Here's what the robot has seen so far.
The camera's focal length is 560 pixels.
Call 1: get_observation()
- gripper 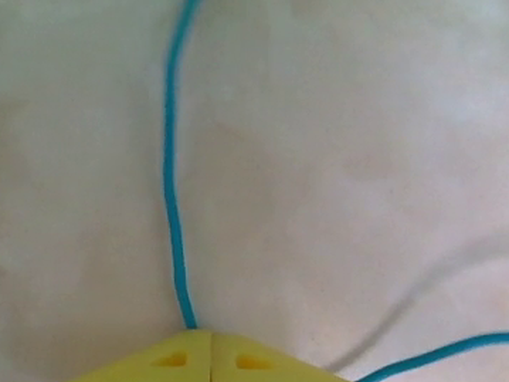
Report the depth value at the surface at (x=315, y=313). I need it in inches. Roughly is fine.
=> The depth is 4 in.
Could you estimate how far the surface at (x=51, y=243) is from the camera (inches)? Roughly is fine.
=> 3 in, roughly.
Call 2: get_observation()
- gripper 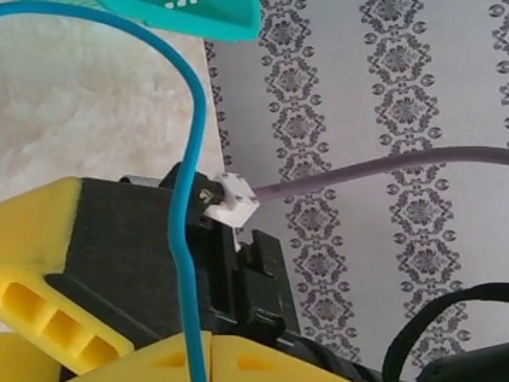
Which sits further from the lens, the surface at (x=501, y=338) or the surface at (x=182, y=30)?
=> That would be the surface at (x=501, y=338).
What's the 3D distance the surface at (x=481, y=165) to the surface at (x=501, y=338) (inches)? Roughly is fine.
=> Best guess: 8 in.
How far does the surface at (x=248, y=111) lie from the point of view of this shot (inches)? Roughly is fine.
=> Its depth is about 29 in.
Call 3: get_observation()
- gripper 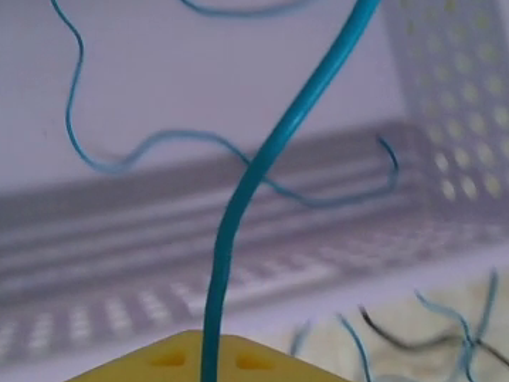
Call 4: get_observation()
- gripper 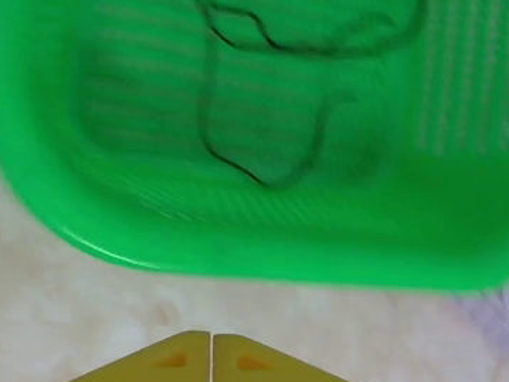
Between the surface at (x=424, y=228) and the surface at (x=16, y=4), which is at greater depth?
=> That's the surface at (x=424, y=228).
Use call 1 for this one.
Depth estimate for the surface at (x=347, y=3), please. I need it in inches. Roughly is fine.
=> 3 in or so.
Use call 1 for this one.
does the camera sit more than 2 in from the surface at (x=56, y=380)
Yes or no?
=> yes
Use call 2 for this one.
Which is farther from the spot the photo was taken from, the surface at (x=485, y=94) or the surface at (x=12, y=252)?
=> The more distant is the surface at (x=485, y=94).
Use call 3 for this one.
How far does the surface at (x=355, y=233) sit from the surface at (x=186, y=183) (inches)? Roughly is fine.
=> Straight line: 4 in.
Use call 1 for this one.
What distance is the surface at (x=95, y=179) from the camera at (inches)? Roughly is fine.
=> Around 3 in.
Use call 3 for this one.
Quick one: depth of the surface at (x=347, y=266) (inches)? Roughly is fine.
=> Somewhere near 9 in.
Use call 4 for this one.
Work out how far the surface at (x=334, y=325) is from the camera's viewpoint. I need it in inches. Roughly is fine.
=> The depth is 13 in.
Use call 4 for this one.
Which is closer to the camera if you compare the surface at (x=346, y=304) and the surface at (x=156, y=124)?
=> The surface at (x=156, y=124) is nearer the lens.
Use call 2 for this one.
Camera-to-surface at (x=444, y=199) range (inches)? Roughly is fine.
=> I'd say 26 in.
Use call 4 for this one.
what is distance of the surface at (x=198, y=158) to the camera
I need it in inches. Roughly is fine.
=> The camera is 11 in from the surface at (x=198, y=158).
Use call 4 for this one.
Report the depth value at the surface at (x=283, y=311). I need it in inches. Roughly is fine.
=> Maybe 12 in.
